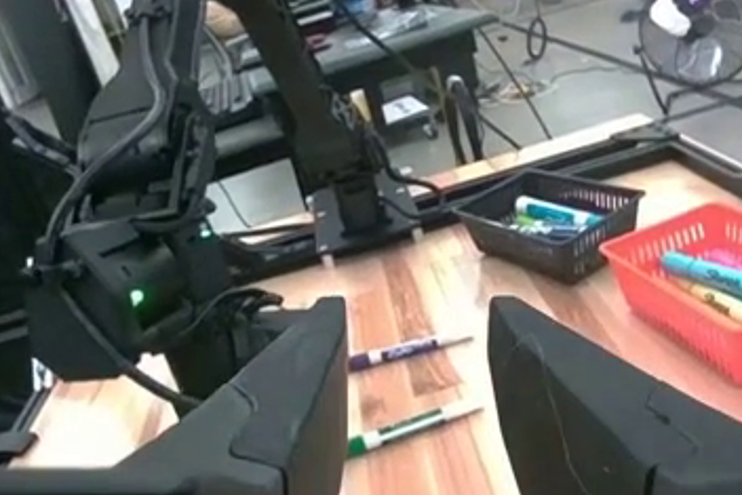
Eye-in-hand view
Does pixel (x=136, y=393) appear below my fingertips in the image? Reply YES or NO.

YES

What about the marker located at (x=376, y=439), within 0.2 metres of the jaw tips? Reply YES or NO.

NO

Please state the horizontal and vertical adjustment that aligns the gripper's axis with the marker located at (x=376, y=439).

0.006 metres right and 0.277 metres down

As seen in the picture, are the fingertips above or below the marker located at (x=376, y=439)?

above

